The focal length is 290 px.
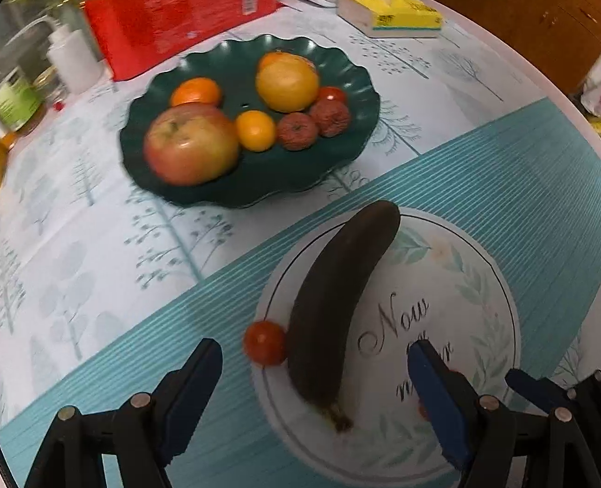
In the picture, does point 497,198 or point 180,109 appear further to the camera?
point 497,198

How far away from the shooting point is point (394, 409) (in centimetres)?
15.7

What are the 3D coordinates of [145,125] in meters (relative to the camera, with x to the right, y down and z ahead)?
(-0.153, -0.120, 0.234)

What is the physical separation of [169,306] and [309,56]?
28.9 centimetres

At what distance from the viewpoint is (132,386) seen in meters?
0.162

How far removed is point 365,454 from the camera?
0.476 feet

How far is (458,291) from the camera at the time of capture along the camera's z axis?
18.7 centimetres

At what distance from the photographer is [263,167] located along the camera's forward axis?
222mm

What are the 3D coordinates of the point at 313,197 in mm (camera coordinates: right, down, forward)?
(10, -35, 217)

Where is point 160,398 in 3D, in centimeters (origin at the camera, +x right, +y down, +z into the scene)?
(-4.4, 4.7, 7.1)

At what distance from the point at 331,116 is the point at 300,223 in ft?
0.298

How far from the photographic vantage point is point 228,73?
0.901 feet

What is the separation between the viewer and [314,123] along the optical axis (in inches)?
8.27

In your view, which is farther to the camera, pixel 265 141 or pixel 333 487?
pixel 265 141

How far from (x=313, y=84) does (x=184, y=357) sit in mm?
230

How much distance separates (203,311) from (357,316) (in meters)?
0.104

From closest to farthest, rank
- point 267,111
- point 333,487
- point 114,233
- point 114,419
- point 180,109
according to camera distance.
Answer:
point 114,419 → point 333,487 → point 180,109 → point 114,233 → point 267,111

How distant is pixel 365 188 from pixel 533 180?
0.205 meters

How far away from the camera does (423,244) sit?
0.661ft

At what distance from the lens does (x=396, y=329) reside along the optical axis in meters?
0.178

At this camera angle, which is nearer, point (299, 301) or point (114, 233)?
point (299, 301)

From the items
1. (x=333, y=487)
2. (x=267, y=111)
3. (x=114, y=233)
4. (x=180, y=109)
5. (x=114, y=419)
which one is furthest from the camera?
(x=267, y=111)

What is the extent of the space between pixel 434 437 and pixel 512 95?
0.444 metres
